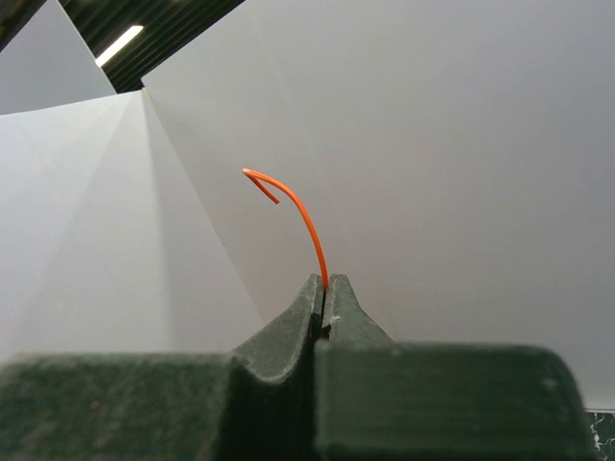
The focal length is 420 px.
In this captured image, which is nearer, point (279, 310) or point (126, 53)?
point (279, 310)

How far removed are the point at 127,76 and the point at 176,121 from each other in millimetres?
4077

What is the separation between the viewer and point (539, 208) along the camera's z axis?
68.6 cm

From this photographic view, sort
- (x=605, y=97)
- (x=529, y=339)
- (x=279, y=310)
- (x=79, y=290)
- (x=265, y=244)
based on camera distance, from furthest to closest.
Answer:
(x=279, y=310)
(x=265, y=244)
(x=79, y=290)
(x=529, y=339)
(x=605, y=97)

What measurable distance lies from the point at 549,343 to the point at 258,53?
0.820m

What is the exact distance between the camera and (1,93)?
1.349 metres

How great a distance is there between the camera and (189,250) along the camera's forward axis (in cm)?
109.1

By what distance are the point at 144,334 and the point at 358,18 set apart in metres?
0.787

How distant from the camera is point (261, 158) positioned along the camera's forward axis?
978 millimetres

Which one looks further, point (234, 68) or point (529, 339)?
point (234, 68)

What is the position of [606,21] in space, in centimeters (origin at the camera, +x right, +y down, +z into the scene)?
(40.7, -28.5, 53.2)

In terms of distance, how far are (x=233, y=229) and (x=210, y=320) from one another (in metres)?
0.240

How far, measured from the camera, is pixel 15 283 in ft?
2.675

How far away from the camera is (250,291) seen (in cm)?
120.3

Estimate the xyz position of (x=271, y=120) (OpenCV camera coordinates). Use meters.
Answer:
(-0.075, -0.236, 0.917)

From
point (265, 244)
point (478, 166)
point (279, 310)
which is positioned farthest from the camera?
point (279, 310)

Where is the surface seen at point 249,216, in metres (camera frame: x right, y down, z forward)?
(-0.143, -0.035, 1.078)

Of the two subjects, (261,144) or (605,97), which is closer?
(605,97)

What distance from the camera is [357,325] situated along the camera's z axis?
0.307 feet

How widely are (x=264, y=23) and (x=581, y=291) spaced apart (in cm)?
77.7

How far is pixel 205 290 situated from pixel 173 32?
3.547m

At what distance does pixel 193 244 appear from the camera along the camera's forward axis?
1.103m

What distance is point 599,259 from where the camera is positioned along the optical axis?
0.665 meters
